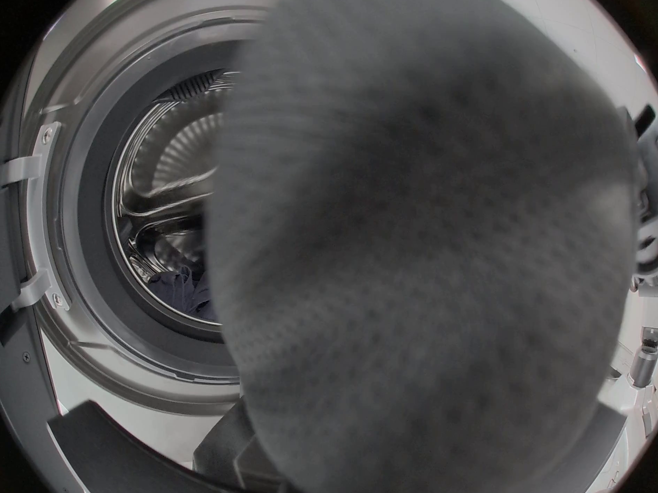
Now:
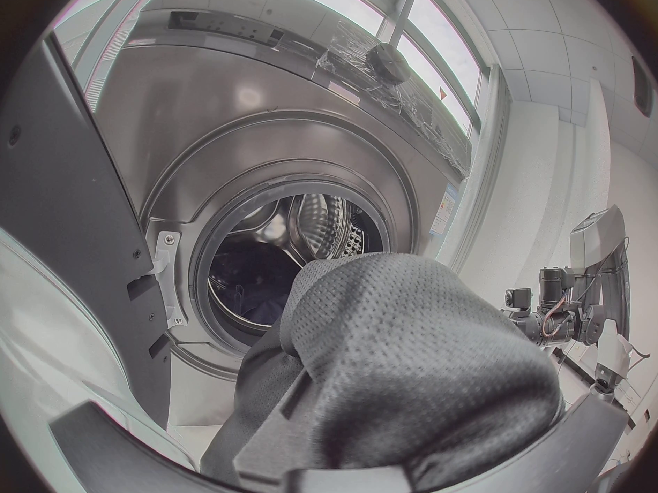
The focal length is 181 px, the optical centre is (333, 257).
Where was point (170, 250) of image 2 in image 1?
moved
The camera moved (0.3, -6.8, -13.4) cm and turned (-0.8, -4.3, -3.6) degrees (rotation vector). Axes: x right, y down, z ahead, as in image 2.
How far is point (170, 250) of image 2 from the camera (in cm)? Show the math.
Match in image 1: it moved, so can't triangulate
Depth ≈ 15.3 cm
